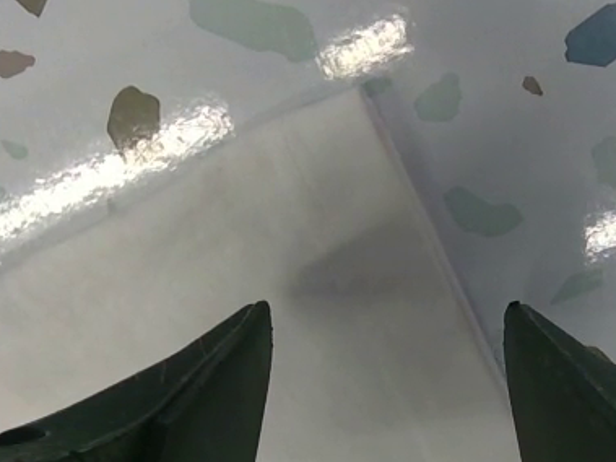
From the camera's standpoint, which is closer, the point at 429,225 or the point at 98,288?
the point at 429,225

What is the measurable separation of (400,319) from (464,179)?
0.129 feet

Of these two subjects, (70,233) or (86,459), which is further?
(70,233)

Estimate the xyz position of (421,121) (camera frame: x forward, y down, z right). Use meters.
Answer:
(0.144, -0.025, 0.026)

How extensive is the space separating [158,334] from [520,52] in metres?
0.116

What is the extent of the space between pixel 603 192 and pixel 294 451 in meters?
0.108

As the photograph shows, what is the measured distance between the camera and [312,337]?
167 mm

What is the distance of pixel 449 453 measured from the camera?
0.552 ft

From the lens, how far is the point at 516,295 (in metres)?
0.151

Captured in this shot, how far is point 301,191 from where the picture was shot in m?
0.156

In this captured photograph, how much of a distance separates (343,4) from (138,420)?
0.098 metres

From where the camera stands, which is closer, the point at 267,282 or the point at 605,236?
the point at 605,236

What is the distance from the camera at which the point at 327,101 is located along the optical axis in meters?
0.148

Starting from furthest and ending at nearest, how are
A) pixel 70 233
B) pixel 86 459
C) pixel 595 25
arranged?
pixel 70 233, pixel 595 25, pixel 86 459

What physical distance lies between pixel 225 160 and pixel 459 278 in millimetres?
63

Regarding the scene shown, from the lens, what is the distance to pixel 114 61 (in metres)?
0.157

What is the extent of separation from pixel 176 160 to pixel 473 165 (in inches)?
2.82

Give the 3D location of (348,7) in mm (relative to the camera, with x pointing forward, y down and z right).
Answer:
(141, -49, 9)

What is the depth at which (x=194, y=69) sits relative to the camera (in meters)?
0.153

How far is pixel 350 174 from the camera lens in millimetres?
152

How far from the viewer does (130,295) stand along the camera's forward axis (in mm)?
175

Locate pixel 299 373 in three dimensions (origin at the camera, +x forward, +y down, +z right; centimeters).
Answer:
(17.1, 3.8, -0.2)

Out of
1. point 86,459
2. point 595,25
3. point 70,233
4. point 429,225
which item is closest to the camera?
point 86,459
